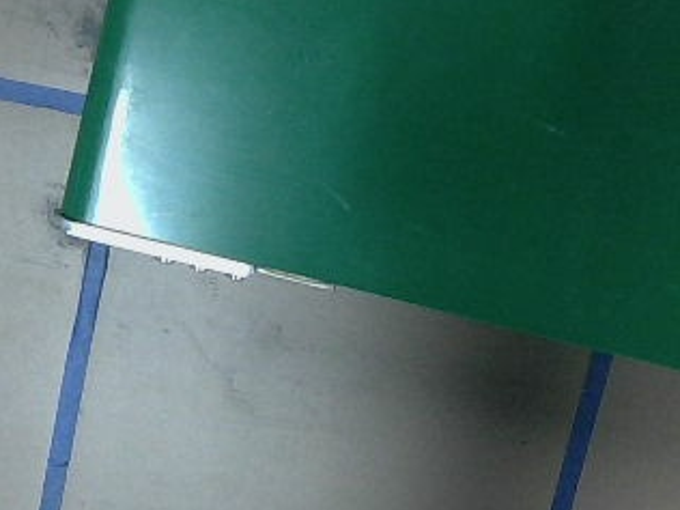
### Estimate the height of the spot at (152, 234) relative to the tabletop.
73 mm

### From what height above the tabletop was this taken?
456 mm

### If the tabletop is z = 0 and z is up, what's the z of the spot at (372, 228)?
72 mm

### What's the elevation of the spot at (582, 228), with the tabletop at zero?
71 mm

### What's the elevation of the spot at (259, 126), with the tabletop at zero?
70 mm

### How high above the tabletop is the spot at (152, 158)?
71 mm

